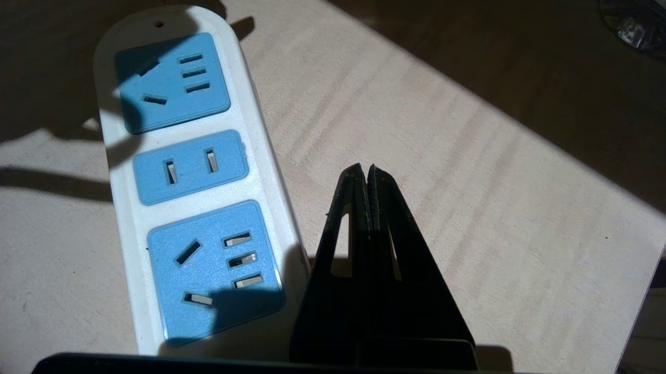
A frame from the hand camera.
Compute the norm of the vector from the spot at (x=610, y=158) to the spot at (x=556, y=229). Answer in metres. around 0.052 metres
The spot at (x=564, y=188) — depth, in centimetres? around 16.2 centimetres
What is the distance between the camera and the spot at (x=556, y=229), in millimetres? around 156 millimetres
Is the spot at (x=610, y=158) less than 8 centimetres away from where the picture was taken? no
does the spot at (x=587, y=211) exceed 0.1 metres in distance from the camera yes
